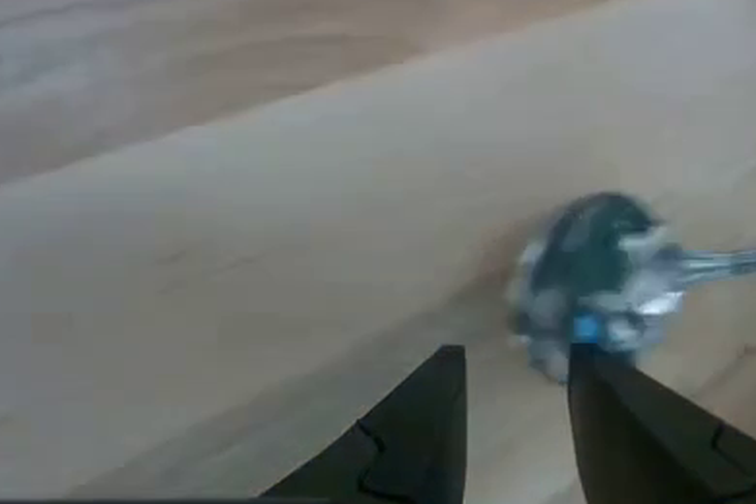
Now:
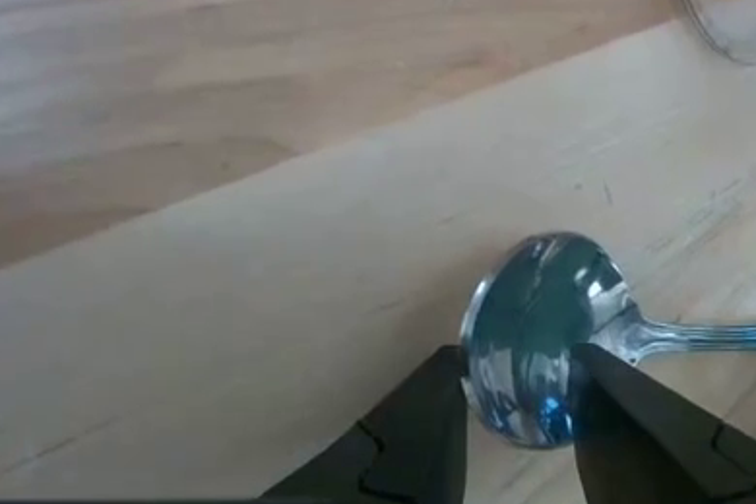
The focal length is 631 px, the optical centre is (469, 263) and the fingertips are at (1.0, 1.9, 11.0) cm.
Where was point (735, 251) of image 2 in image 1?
out of view
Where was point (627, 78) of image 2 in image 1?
[703, 10]
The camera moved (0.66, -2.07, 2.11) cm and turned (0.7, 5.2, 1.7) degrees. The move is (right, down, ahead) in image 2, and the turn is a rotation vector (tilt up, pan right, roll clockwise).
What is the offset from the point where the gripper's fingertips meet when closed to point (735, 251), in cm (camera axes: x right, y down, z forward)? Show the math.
Match in image 1: out of view, so can't triangulate
Depth by eye ≈ 16.2 cm
Right of the camera = (x - centre x) × depth / focal length = (735 - 469) × 16.2 / 631 = 6.8 cm
Down from the camera = (y - centre y) × depth / focal length = (251 - 263) × 16.2 / 631 = -0.3 cm
From the fingertips = (right, down, depth) - fingertips = (6.8, -0.3, 16.2) - (1.0, 1.9, 11.0) = (5.8, -2.2, 5.2) cm
Between the fingers? no
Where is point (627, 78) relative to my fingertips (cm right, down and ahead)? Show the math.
Match in image 1: (703, 10)
Lens distortion: small
With the camera's turn undone = (703, 10) rotated by (-0.7, -5.2, -1.7) degrees = (632, 20)
Disparity in y = 20 - 78 = -58 px
Pixels from centre = 20 - 263 = -243 px
Depth = (focal length × move down - pixels from centre × move ahead) / disparity = (631 × (-2.07) - (-243) × 2.11) / (-58) = (-1306.17 - (-512.73)) / (-58) = -793.44 / (-58) = 13.7 cm
Right of the camera = (x - centre x) × depth / focal length = (627 - 469) × 13.7 / 631 = 3.4 cm
Down from the camera = (y - centre y) × depth / focal length = (78 - 263) × 13.7 / 631 = -4.0 cm
From the fingertips = (right, down, depth) - fingertips = (3.4, -4.0, 13.7) - (1.0, 1.9, 11.0) = (2.4, -5.9, 2.7) cm
Between the fingers? no
